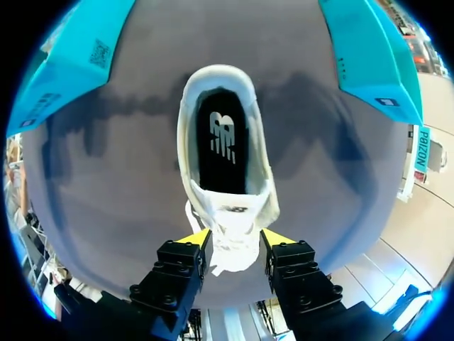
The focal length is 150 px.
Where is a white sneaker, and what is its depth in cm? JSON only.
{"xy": [223, 158], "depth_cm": 17.0}
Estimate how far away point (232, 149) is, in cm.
16.5
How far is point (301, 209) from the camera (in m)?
0.271
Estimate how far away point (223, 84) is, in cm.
8.0
